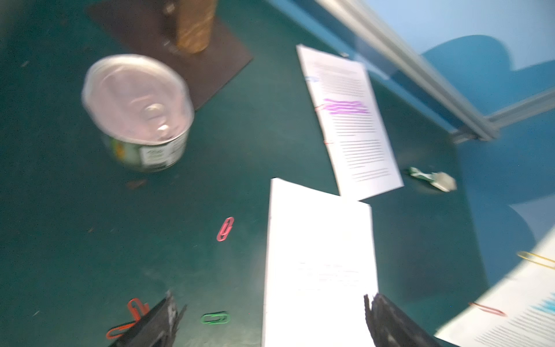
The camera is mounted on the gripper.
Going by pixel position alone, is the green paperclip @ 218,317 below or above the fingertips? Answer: below
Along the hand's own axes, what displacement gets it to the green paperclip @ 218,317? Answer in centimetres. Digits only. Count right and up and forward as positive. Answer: (-5.8, -11.7, 6.4)
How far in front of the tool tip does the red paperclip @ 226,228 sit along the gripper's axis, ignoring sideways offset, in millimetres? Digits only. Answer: 123
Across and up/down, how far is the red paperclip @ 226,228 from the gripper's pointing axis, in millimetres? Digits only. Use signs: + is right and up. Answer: (-56, -54)
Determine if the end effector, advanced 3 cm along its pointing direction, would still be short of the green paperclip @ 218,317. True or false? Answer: true
